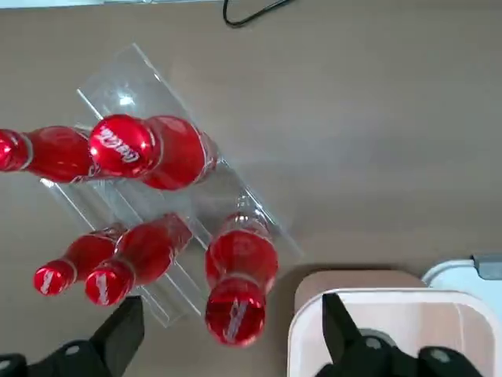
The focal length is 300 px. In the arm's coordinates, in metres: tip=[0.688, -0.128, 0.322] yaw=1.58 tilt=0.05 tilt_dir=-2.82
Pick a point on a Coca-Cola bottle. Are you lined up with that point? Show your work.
Coca-Cola bottle: at (235, 287)
Where the gripper would land: (235, 296)
Gap right in the picture ≈ 0.001 m
Gap up in the picture ≈ 0.011 m
Picture right, in the arm's axes = (cos(yaw), sin(yaw)) = (cos(1.58), sin(1.58)) = (-0.009, 1.000)
Picture up, in the arm's axes = (-sin(yaw), cos(yaw)) = (-1.000, -0.009)
Move = gap right * picture right + gap up * picture up = 0.001 * (-0.009, 1.000) + 0.011 * (-1.000, -0.009) = (-0.011, 0.001) m
Target = tip + move = (0.688, -0.128) + (-0.011, 0.001) = (0.677, -0.127) m
Length of the move = sqrt((-0.011)^2 + 0.001^2) = 0.011 m
Lined up (within 0.02 m)? 0.011 < 0.02, so yes
